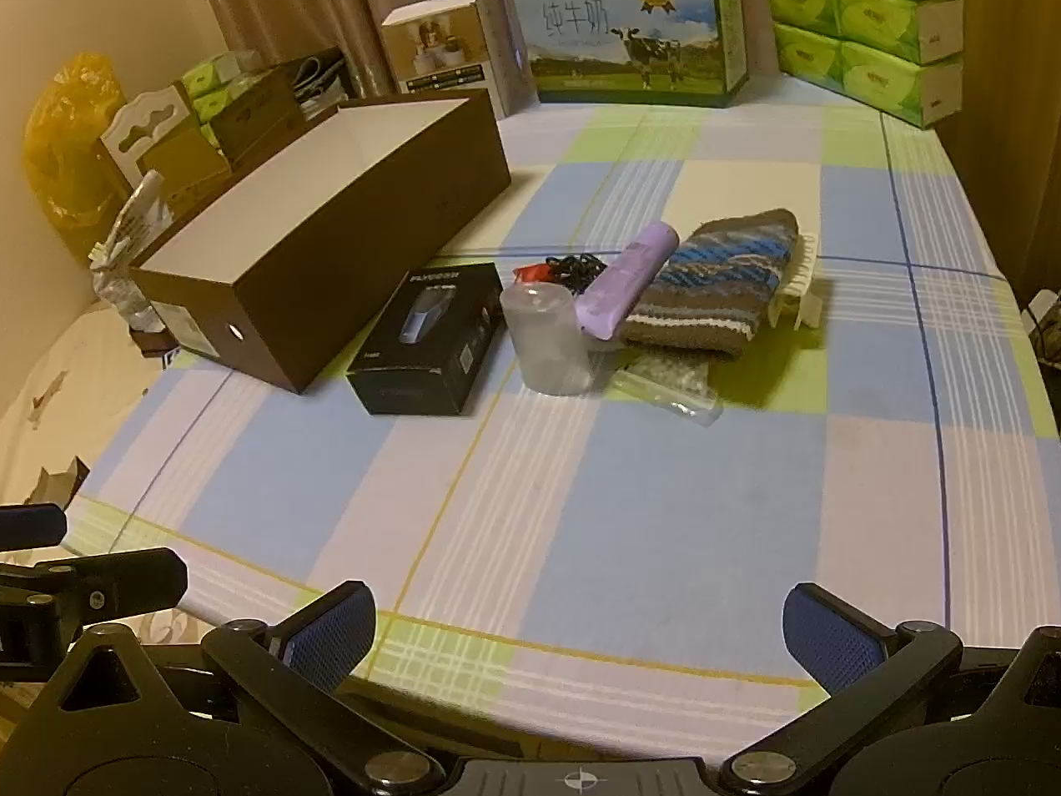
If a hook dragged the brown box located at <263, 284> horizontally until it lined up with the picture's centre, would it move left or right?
Right
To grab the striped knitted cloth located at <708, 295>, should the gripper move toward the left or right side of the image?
Right
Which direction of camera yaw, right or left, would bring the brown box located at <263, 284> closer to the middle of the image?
Left
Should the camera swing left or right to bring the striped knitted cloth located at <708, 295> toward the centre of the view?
Right
